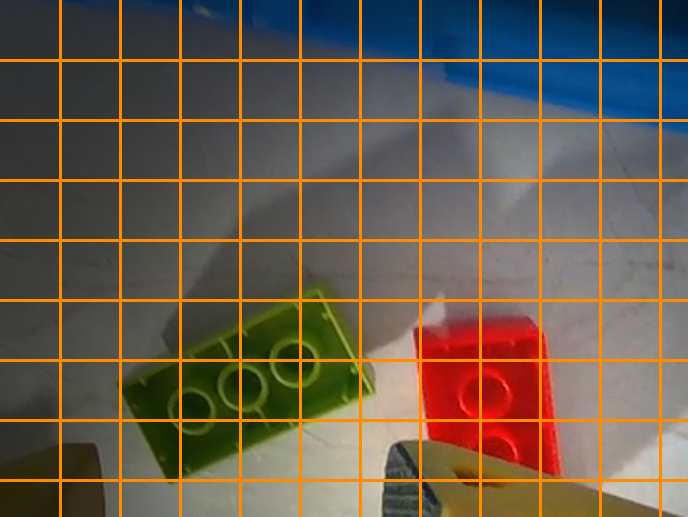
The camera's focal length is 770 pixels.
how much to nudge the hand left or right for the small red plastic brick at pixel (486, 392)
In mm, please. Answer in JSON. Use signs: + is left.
{"left_mm": -63}

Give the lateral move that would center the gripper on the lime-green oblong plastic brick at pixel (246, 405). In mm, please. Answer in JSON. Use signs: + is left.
{"left_mm": -2}

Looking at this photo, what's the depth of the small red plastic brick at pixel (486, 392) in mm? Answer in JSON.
{"answer_mm": 196}

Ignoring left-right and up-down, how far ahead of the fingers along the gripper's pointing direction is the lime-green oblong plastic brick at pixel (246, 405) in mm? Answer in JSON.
{"answer_mm": 93}

